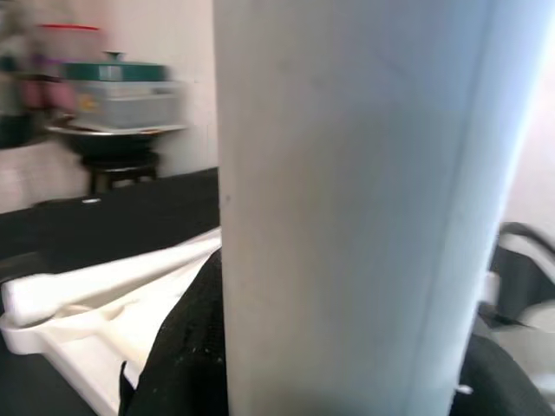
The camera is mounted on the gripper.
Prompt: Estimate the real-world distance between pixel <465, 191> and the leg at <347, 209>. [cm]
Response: Estimated: 1.7 cm.

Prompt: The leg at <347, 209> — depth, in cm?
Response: Somewhere near 4.9 cm.

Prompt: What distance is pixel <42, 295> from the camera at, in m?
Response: 0.377 m.

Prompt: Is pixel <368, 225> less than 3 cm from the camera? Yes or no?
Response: No.

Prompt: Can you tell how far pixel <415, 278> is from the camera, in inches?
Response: About 2.1 in.

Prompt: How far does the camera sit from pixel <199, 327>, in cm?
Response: 6.4 cm, roughly.

